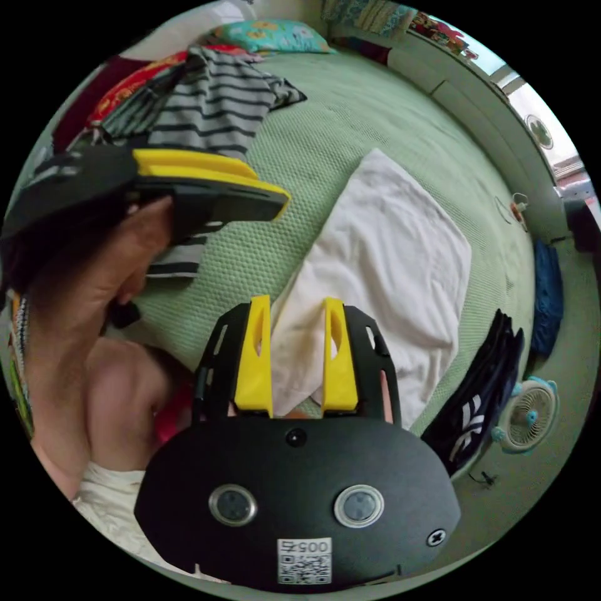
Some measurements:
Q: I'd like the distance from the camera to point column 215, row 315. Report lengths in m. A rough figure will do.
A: 0.22 meters
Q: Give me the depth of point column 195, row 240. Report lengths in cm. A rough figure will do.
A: 20 centimeters
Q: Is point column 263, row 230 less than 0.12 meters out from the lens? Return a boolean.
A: false
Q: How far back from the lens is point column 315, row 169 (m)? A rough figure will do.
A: 0.24 meters
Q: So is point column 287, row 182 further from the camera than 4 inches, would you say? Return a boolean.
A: true
